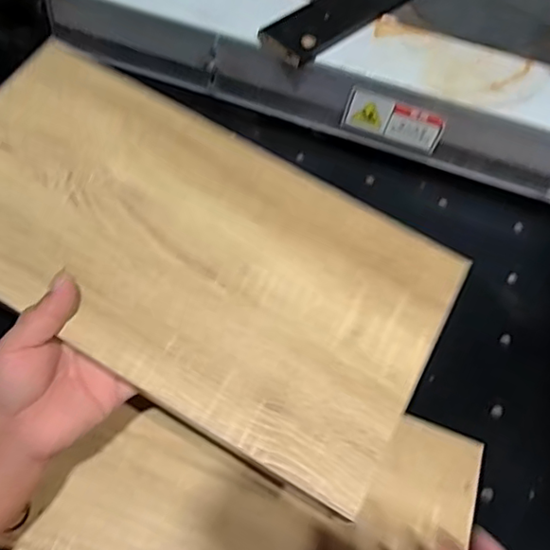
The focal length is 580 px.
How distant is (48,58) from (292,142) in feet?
1.061

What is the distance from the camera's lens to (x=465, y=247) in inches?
25.33

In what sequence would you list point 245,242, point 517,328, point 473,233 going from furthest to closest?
point 473,233, point 517,328, point 245,242

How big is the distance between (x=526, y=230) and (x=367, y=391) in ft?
1.234

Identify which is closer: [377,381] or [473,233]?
[377,381]

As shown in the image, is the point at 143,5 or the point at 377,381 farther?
the point at 143,5

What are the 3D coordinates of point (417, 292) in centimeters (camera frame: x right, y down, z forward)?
(9.6, 1.2, 41.4)

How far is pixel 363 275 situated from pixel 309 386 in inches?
3.52

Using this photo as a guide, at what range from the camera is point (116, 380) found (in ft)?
1.233

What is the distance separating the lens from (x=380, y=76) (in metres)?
0.605

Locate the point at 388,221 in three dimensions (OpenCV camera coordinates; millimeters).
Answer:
(81, -39, 434)

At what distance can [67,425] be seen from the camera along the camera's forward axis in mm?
346

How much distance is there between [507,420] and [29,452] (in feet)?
1.329

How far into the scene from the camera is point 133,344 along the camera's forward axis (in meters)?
0.364

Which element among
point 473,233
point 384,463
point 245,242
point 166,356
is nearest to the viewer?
point 166,356

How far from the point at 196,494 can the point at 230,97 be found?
0.443 meters

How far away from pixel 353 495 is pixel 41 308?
0.719 ft

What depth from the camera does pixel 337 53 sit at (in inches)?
23.97

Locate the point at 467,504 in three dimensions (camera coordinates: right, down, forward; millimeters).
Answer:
(139, 169, 449)

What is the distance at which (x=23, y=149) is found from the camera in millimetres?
407

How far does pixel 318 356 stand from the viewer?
0.382 m

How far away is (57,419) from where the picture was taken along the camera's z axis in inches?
13.54

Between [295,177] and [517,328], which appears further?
[517,328]
